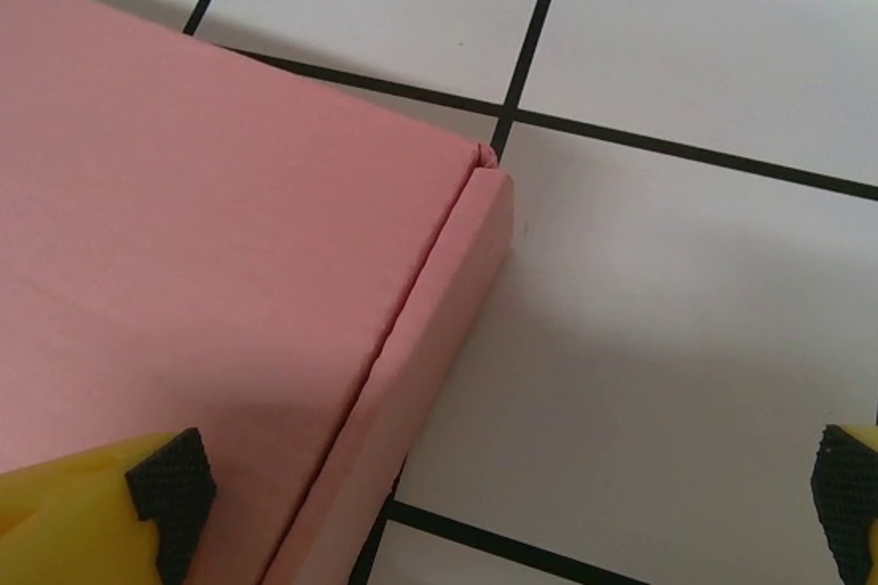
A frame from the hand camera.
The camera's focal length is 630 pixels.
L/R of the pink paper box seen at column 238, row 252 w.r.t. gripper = Left.
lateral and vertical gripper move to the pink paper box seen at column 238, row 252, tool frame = Left: 4.7 cm and up: 2.0 cm.
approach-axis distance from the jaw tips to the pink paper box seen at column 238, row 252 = 2.8 cm.
